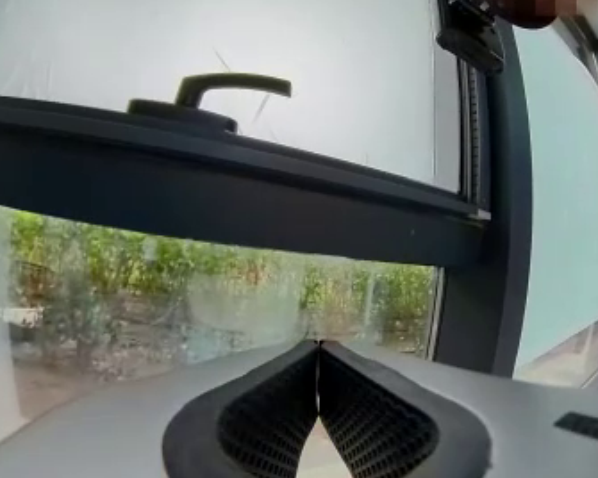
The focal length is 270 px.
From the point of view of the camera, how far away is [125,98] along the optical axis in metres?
0.255

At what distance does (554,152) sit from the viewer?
21.33 inches

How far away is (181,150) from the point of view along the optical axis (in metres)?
0.218

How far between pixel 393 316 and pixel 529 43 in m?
0.914

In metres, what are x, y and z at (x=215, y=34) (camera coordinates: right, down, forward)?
(-0.113, -0.261, 0.283)

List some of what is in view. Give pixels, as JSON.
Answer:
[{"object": "window handle", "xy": [232, 82]}]

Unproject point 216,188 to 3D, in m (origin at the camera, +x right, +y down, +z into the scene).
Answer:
(-0.076, -0.046, 0.241)

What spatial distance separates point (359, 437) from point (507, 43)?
0.604 m

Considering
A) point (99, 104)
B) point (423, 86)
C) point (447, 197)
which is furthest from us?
point (423, 86)

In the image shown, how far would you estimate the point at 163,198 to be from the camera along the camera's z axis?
0.228 meters

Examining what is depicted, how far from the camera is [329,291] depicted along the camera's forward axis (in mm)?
393

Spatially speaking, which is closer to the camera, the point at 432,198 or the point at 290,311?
the point at 432,198

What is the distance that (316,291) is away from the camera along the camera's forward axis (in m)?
0.387

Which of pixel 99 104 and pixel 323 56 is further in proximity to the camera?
pixel 323 56

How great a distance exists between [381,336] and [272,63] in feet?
1.456

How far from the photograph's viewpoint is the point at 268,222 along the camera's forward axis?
0.260 m

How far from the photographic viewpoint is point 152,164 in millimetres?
221

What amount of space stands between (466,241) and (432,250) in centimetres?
6.9
